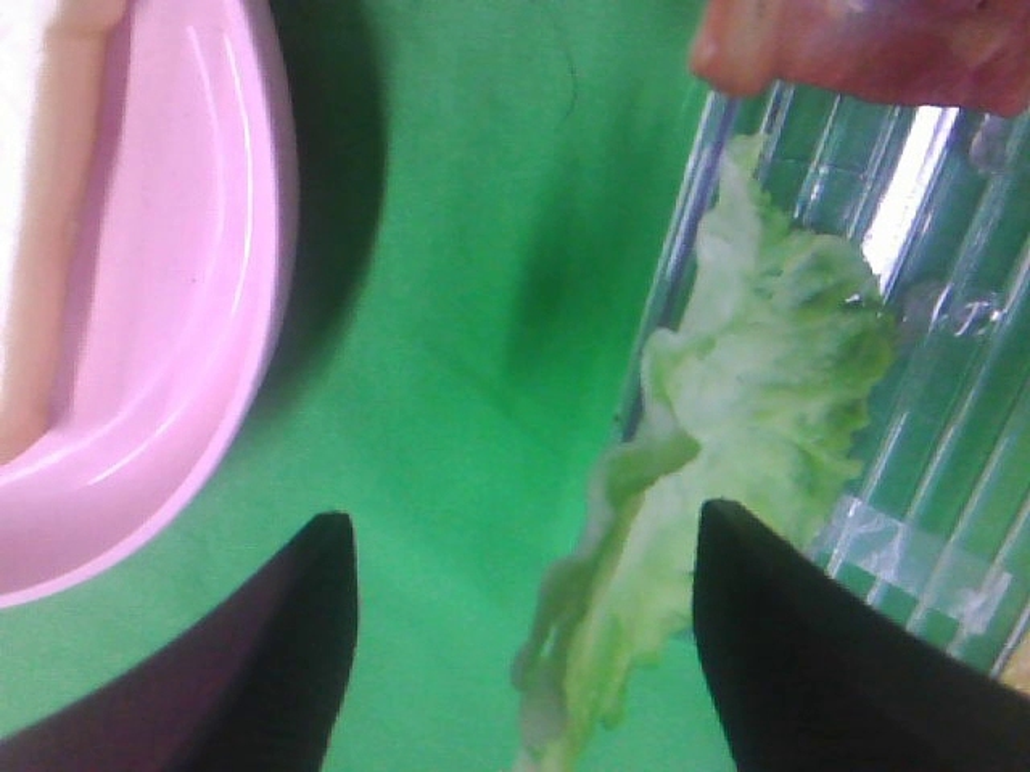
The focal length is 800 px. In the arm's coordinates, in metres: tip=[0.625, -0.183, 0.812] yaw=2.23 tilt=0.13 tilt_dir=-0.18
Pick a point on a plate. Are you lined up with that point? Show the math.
Plate: at (181, 274)
Where the gripper would land: (536, 377)
Gap right in the picture ≈ -0.077 m
Gap up in the picture ≈ 0.020 m
Picture right, in the arm's axes = (cos(yaw), sin(yaw)) = (cos(2.23), sin(2.23)) = (-0.612, 0.790)
Picture up, in the arm's axes = (-sin(yaw), cos(yaw)) = (-0.790, -0.612)
Move = gap right * picture right + gap up * picture up = -0.077 * (-0.612, 0.790) + 0.020 * (-0.790, -0.612) = (0.031, -0.073) m
Target = tip + move = (0.625, -0.183) + (0.031, -0.073) = (0.656, -0.256) m
Distance to move = sqrt(0.031^2 + (-0.073)^2) = 0.079 m
Lined up (within 0.02 m)? 0.079 >= 0.02, so no
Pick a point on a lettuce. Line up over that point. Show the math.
Lettuce: at (757, 390)
Where the gripper would land: (536, 377)
Gap right in the picture ≈ 0.046 m
Gap up in the picture ≈ 0.002 m
Picture right, in the arm's axes = (cos(yaw), sin(yaw)) = (cos(2.23), sin(2.23)) = (-0.612, 0.790)
Picture up, in the arm's axes = (-sin(yaw), cos(yaw)) = (-0.790, -0.612)
Move = gap right * picture right + gap up * picture up = 0.046 * (-0.612, 0.790) + 0.002 * (-0.790, -0.612) = (-0.030, 0.035) m
Target = tip + move = (0.625, -0.183) + (-0.030, 0.035) = (0.595, -0.148) m
Distance to move = sqrt((-0.030)^2 + 0.035^2) = 0.046 m
Lined up before the move (within 0.02 m)? 0.046 >= 0.02, so no
